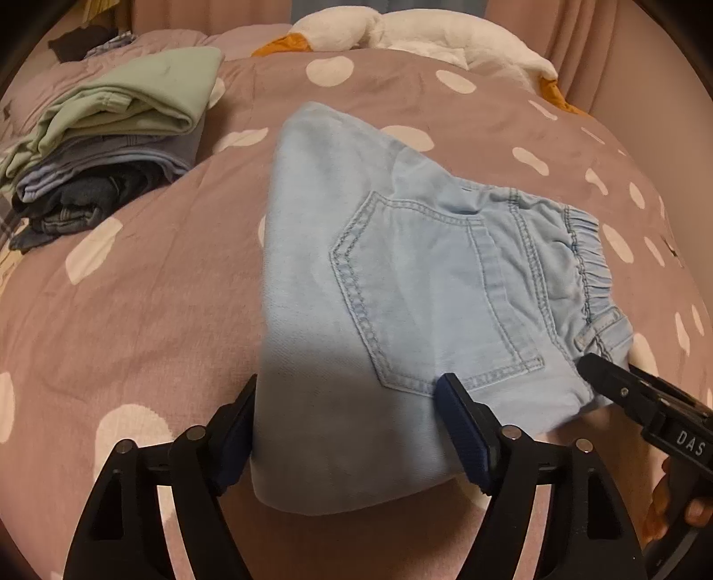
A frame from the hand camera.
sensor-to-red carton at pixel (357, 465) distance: No red carton visible.
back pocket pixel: (428, 295)
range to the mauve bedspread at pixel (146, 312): 4.7 inches.
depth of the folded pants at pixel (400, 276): 4.7 inches.
